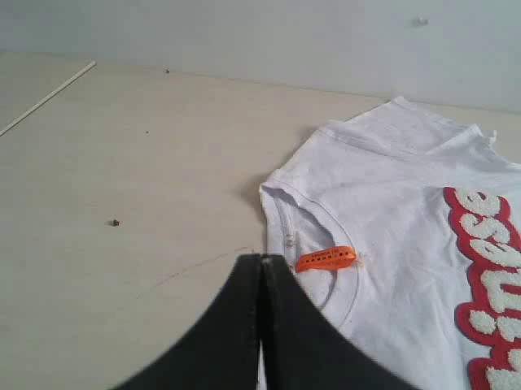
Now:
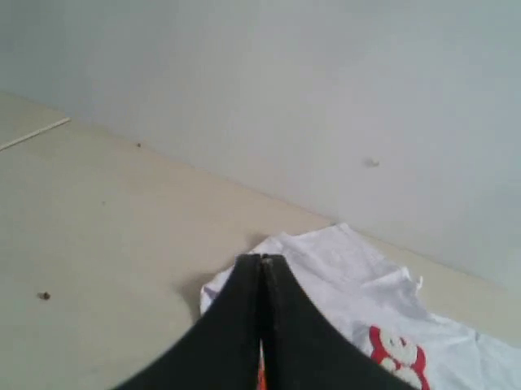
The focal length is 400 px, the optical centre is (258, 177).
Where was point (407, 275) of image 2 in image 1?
[478, 132]
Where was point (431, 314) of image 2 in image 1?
[511, 164]
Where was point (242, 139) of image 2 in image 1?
[267, 33]
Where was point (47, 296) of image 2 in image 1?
[117, 223]
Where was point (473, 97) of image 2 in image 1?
out of view
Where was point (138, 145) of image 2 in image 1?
[167, 71]
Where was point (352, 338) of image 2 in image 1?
[424, 204]
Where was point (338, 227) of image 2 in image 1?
[393, 102]
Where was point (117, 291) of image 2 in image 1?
[180, 206]
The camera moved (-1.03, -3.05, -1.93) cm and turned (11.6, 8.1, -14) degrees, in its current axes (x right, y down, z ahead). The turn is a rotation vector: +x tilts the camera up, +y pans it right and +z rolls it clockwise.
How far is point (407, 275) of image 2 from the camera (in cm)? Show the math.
Same point in image 1: (478, 132)
Lens distortion: small
Corrected for the turn = (478, 132) rotated by (-11.6, -8.1, 14) degrees = (406, 258)
Disparity in y = 258 - 275 = -17 px
Pixels from centre = 258 - 177 = 81 px
Depth = (focal length * move down - pixels from centre * move ahead) / disparity = (400 * (-3.05) - 81 * (-1.93)) / (-17) = (-1220 - (-156.33)) / (-17) = -1063.67 / (-17) = 62.6 cm
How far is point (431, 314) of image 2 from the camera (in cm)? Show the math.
Same point in image 1: (511, 164)
Lens distortion: small
Corrected for the turn = (511, 164) rotated by (-11.6, -8.1, 14) degrees = (430, 296)
Disparity in y = 296 - 314 = -18 px
Pixels from centre = 296 - 177 = 119 px
Depth = (focal length * move down - pixels from centre * move ahead) / disparity = (400 * (-3.05) - 119 * (-1.93)) / (-18) = (-1220 - (-229.67)) / (-18) = -990.33 / (-18) = 55.0 cm
